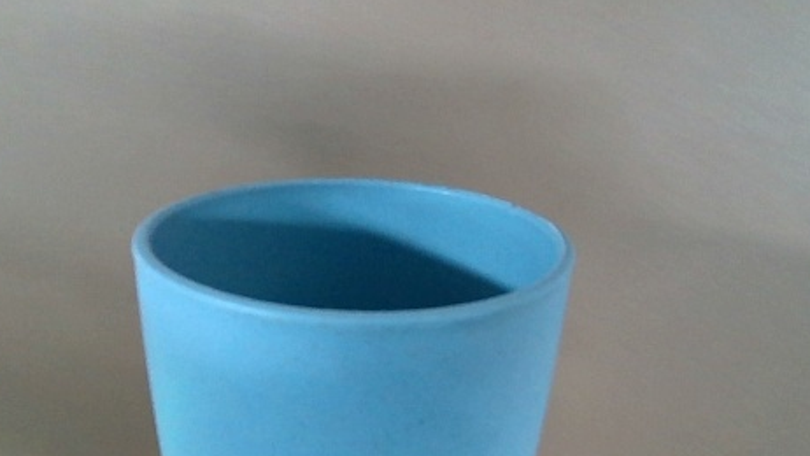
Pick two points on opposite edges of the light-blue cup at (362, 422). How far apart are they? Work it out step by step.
Actual span ≈ 7.0 cm
Edge pixels: (156, 422), (542, 422)
Span in pixels = 542 - 156 = 386 px
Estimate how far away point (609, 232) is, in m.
0.28
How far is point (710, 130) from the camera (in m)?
0.26
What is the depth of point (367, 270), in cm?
16.6
